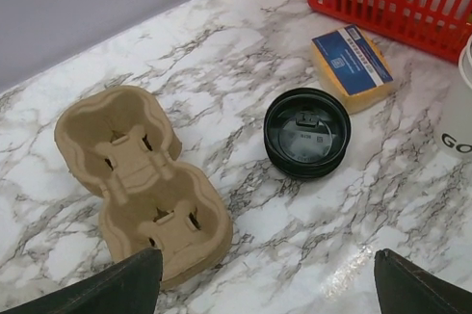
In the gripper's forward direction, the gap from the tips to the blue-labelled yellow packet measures 13.4in.
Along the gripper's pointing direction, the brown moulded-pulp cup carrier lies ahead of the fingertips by 6.5in.
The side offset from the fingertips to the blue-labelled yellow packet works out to 3.6in to the right.
